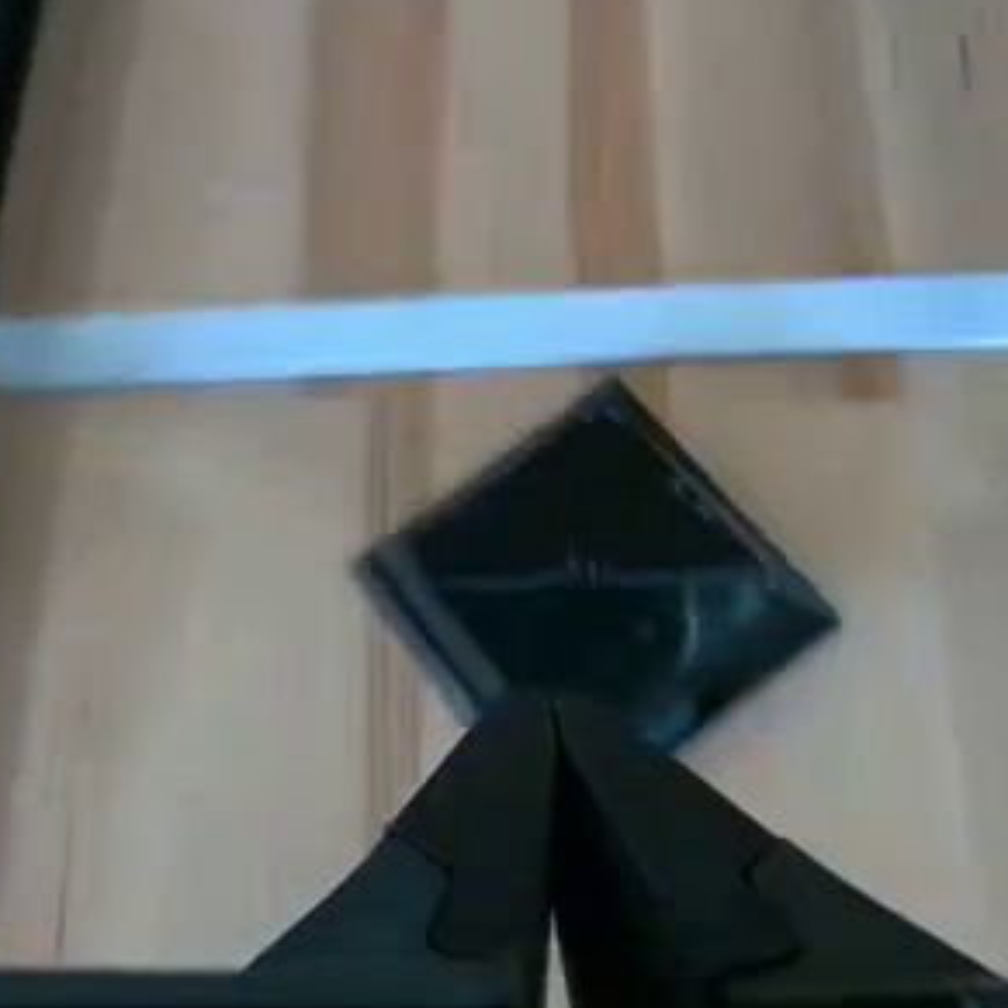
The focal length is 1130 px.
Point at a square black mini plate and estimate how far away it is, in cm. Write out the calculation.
Position in the image: (580, 580)
Edges: (452, 701), (723, 496)
Size in pixels = sqrt((723 - 452)**2 + (701 - 496)**2) = 340 px
Physical size ~ 5.5 cm
Depth = focal length * physical size / size in pixels = 1130 * 5.5 / 340 = 18.3 cm
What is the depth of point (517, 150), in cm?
21.4
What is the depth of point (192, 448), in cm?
19.9
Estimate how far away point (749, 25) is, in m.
0.22
